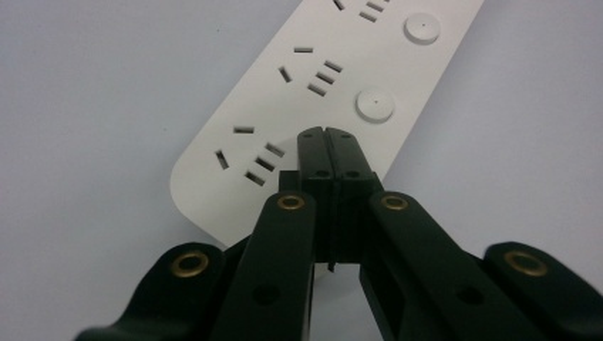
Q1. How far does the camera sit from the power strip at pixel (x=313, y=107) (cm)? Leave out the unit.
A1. 11.8

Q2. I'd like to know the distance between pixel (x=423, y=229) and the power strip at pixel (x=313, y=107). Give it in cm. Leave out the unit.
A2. 6.7

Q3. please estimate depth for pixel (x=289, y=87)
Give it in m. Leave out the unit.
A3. 0.121

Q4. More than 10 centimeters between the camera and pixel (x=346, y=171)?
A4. No.

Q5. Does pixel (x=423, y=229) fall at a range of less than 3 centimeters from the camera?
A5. No.

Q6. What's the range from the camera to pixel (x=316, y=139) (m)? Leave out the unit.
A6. 0.101

